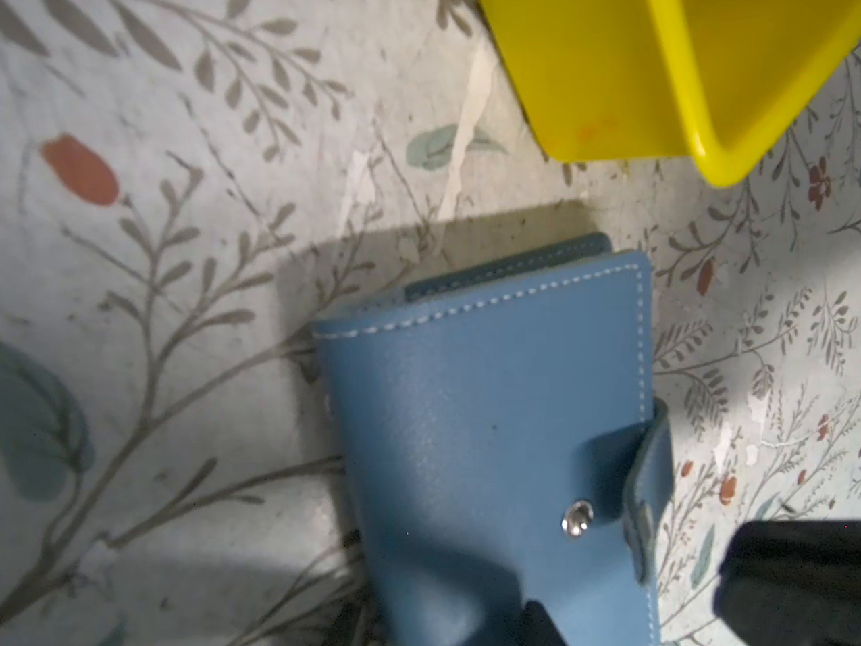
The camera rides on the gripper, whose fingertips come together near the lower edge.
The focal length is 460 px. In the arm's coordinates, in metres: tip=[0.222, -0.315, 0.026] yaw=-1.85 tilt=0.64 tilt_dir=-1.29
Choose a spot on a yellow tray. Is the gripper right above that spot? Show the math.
Yellow tray: pixel (658, 58)
Where the gripper would land: (437, 627)
Gap right in the image ≈ 0.017 m
Gap up in the image ≈ 0.095 m
Image right, in the arm's axes = (cos(yaw), sin(yaw)) = (cos(-1.85), sin(-1.85)) = (-0.276, -0.961)
Image up, in the arm's axes = (-sin(yaw), cos(yaw)) = (0.961, -0.276)
Move = gap right × image right + gap up × image up = 0.017 × (-0.276, -0.961) + 0.095 × (0.961, -0.276) = (0.087, -0.043) m
New position = tip + move = (0.222, -0.315) + (0.087, -0.043) = (0.309, -0.358) m
Distance to move = √(0.087² + (-0.043)²) = 0.097 m
Lined up (within 0.02 m)? 0.097 ≥ 0.02, so no
